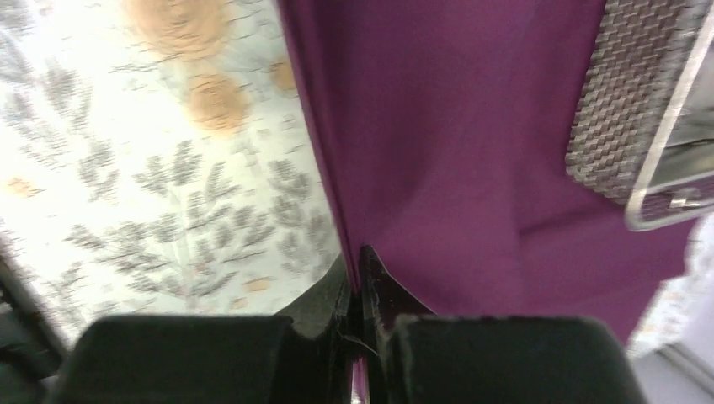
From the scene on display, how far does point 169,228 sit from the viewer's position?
201 millimetres

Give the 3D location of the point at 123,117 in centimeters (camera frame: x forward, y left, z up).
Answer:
(16.8, 11.0, 4.1)

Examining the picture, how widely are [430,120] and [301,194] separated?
9.0 centimetres

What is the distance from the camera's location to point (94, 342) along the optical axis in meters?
0.032

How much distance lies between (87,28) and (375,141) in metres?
0.144

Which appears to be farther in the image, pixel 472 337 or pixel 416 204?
pixel 416 204

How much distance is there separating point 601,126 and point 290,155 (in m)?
0.203

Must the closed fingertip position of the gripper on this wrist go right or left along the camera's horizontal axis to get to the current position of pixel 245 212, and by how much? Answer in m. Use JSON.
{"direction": "left", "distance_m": 0.066}

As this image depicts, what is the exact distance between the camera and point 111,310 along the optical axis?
0.700ft

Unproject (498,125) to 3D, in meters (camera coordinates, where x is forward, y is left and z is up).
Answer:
(0.238, -0.090, 0.053)

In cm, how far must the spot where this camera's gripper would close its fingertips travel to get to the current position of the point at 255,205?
8.8

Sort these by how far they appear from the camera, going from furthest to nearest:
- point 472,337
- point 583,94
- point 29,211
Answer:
point 583,94 → point 29,211 → point 472,337

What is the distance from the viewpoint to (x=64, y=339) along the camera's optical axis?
1.26 inches

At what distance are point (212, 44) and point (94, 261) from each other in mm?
133

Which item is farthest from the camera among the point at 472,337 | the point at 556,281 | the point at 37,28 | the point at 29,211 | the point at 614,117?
the point at 556,281

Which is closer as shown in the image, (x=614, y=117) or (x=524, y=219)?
(x=614, y=117)

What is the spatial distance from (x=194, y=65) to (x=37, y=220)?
0.110 metres

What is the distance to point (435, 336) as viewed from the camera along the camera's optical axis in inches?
1.50

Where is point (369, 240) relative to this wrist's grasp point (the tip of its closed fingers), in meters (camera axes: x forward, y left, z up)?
(0.101, -0.007, -0.005)

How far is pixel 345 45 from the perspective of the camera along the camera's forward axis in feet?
0.607

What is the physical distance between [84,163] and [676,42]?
1.006 feet

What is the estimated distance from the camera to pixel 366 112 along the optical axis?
0.206m

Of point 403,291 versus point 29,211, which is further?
point 29,211

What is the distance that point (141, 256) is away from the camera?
203 millimetres

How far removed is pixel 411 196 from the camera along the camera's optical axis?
0.800 ft

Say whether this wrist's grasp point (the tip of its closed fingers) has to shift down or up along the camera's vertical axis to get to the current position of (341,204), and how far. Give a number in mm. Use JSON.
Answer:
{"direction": "up", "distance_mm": 20}

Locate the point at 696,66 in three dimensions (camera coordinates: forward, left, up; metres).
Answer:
(0.184, -0.171, 0.071)
